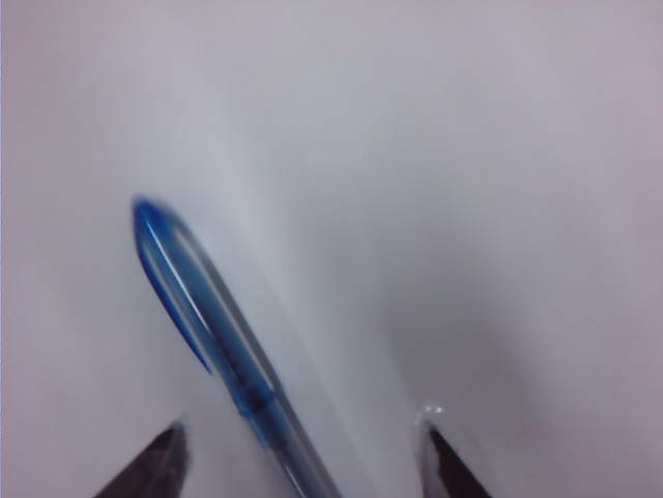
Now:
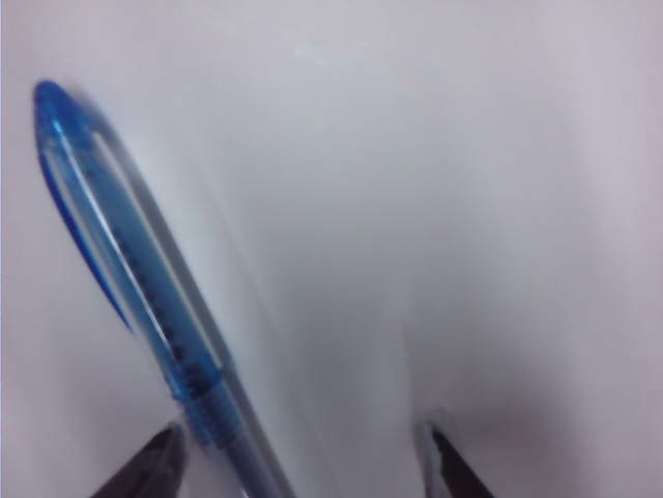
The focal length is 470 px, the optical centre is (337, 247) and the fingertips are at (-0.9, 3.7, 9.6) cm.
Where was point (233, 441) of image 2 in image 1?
[286, 446]
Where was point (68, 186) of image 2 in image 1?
[159, 266]
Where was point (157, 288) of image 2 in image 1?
[223, 333]
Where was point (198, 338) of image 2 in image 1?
[255, 369]
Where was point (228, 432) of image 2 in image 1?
[281, 438]
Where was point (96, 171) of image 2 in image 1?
[178, 256]
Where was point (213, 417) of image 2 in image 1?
[270, 427]
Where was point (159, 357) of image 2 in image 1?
[228, 384]
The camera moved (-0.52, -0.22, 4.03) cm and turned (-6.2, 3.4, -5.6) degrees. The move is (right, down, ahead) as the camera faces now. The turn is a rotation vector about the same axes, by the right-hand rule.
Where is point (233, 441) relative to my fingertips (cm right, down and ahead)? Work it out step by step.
In image 1: (286, 446)
Lens distortion: small
With the camera's turn undone = (286, 446) rotated by (6.2, -3.4, 5.6) degrees = (244, 383)
Parallax in y = 383 - 441 = -58 px
Pixels from centre = 383 - 247 = 136 px
Depth = (focal length * move down - pixels from centre * move ahead) / parallax = (470 * (-0.22) - 136 * 4.03) / (-58) = (-103.4 - 548.08) / (-58) = -651.48 / (-58) = 11.2 cm
Right of the camera = (x - centre x) * depth / focal length = (233 - 337) * 11.2 / 470 = -2.5 cm
Down from the camera = (y - centre y) * depth / focal length = (441 - 247) * 11.2 / 470 = 4.6 cm
Offset = (right, down, depth) - fingertips = (-2.5, 4.6, 11.2) - (-0.9, 3.7, 9.6) = (-1.6, 0.9, 1.6) cm
Between the fingers? maybe
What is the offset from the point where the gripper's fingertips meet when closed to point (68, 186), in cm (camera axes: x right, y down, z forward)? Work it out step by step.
In image 1: (159, 266)
Lens distortion: small
With the camera's turn undone = (159, 266) rotated by (6.2, -3.4, 5.6) degrees = (127, 196)
Parallax in x = 127 - 68 = 59 px
Pixels from centre = 127 - 337 = -210 px
Depth = (focal length * move right - pixels from centre * move ahead) / parallax = (470 * (-0.52) - (-210) * 4.03) / 59 = (-244.4 - (-846.3)) / 59 = 601.9 / 59 = 10.2 cm
Right of the camera = (x - centre x) * depth / focal length = (68 - 337) * 10.2 / 470 = -5.8 cm
Down from the camera = (y - centre y) * depth / focal length = (186 - 247) * 10.2 / 470 = -1.3 cm
Offset = (right, down, depth) - fingertips = (-5.8, -1.3, 10.2) - (-0.9, 3.7, 9.6) = (-4.9, -5.0, 0.6) cm
Between the fingers? no
